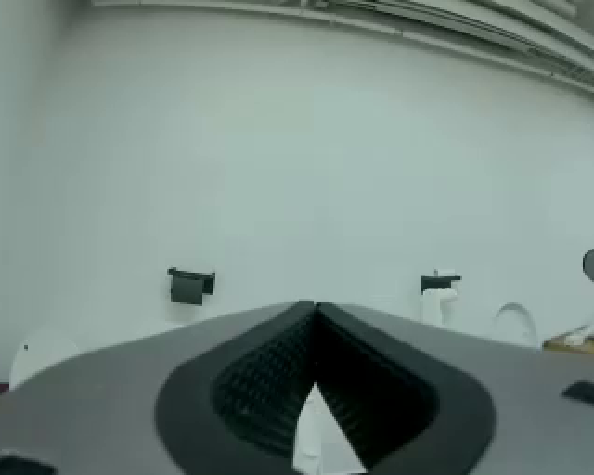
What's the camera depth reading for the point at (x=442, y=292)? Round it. 1.2 meters
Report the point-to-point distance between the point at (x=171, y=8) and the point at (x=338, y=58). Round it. 1.1 meters
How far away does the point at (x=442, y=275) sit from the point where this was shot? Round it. 1.2 meters
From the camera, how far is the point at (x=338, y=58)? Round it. 1.3 meters
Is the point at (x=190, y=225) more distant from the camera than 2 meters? no
